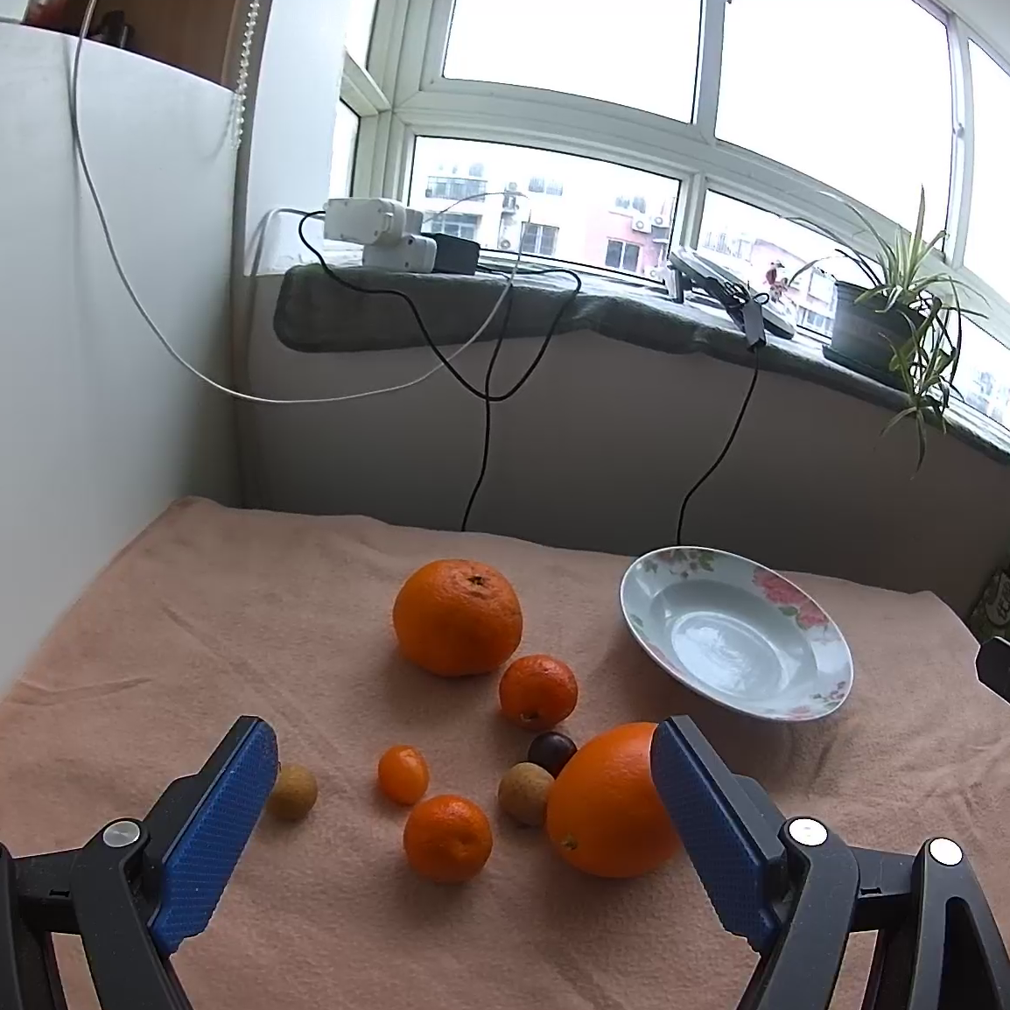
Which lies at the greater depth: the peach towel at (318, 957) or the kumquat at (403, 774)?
the kumquat
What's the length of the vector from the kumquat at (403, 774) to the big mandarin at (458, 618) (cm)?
8.8 centimeters
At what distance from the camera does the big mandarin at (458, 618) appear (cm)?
28.3 centimeters
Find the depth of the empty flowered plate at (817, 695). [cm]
28.3 centimeters
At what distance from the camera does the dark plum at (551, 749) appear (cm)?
24.9 centimeters
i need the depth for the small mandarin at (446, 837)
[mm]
191 millimeters
